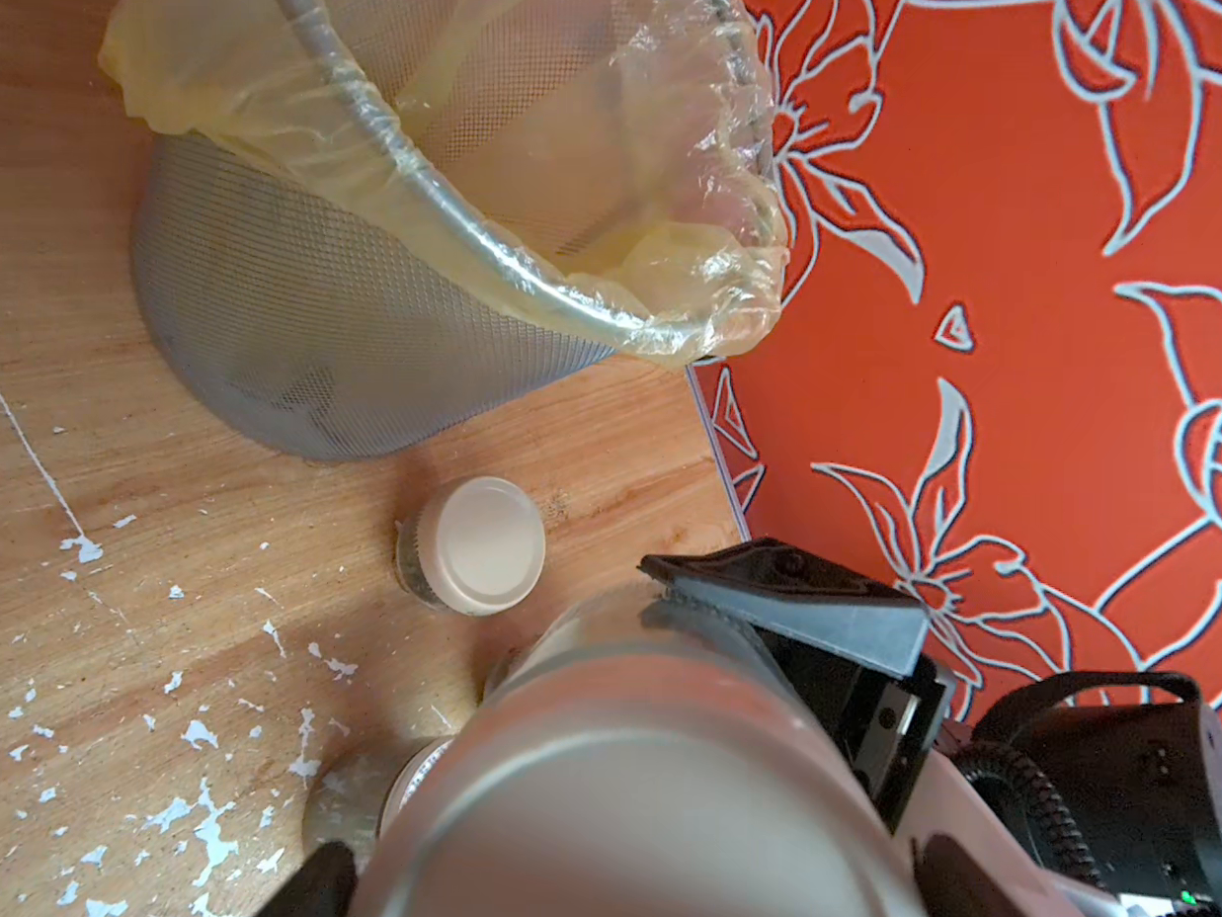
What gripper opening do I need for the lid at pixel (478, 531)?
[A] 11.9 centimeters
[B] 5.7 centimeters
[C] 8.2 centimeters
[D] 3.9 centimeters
C
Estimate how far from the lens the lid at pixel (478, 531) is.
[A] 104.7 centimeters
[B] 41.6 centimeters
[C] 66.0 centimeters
B
